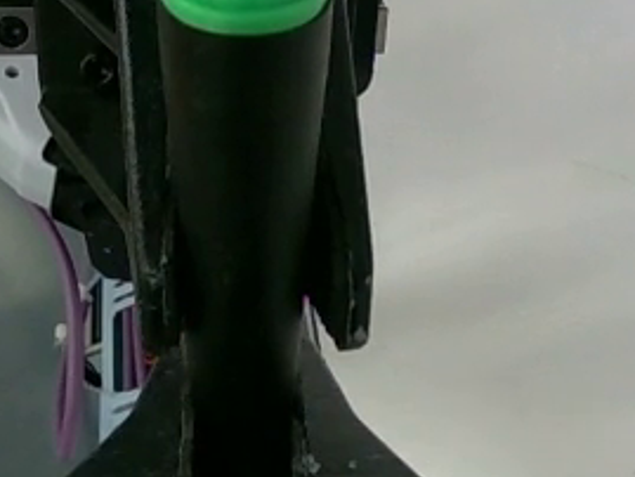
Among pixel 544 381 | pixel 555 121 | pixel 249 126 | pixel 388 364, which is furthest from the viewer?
pixel 555 121

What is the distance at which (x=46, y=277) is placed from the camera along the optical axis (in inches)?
22.73

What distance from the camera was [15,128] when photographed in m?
0.386

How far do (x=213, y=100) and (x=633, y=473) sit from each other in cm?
34.7

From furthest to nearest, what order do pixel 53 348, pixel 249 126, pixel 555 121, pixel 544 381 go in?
pixel 53 348
pixel 555 121
pixel 544 381
pixel 249 126

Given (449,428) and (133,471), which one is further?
(449,428)

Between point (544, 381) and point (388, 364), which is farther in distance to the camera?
point (388, 364)

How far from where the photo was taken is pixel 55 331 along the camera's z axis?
0.545 m

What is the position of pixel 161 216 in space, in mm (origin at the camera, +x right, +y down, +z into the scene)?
(-16, -2, 94)

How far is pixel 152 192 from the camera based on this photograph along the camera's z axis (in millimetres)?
95

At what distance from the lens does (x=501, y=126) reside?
508 millimetres

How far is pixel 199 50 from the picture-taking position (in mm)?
77

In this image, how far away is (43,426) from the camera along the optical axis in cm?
51.0

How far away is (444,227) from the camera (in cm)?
48.4

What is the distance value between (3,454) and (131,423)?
1.453 feet

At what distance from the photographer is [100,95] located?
0.478 ft

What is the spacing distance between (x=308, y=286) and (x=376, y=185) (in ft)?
1.375

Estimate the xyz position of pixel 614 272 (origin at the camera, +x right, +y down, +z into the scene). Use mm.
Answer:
(136, 16, 434)

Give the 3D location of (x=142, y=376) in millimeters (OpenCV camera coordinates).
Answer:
(-97, 76, 505)

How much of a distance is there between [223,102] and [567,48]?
1.553ft

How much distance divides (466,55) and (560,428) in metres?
0.239

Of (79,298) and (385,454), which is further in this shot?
(79,298)
